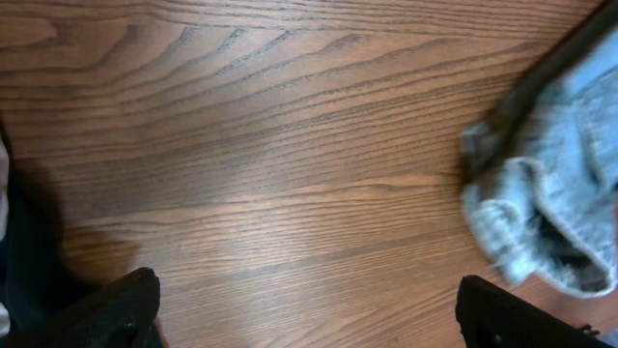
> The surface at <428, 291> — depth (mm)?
377
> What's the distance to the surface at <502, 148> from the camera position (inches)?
12.1
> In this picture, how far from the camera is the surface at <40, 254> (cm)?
20.3
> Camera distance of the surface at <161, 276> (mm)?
248
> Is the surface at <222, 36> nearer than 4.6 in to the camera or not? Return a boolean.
False
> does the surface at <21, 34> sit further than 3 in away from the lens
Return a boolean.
True
